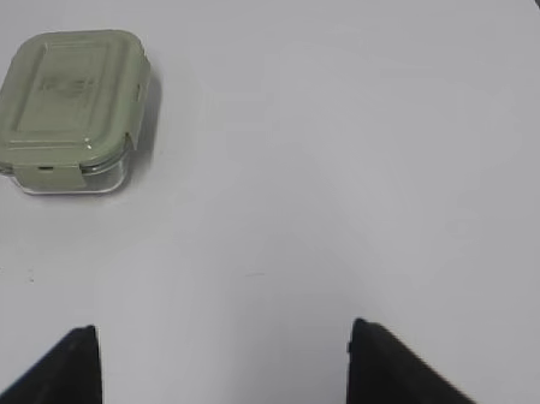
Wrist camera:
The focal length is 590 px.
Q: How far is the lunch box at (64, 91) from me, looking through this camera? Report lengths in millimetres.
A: 426 millimetres from the camera.
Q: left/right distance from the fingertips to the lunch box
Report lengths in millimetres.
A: 108 millimetres left.
